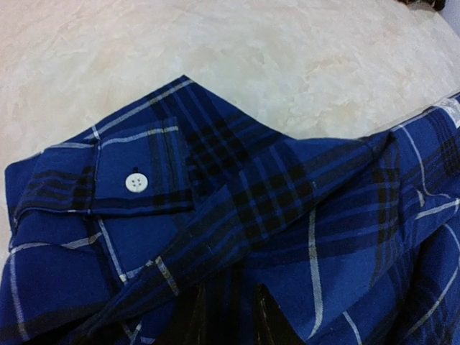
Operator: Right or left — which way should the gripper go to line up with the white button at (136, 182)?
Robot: Left
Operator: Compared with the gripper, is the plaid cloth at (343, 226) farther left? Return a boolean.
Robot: False
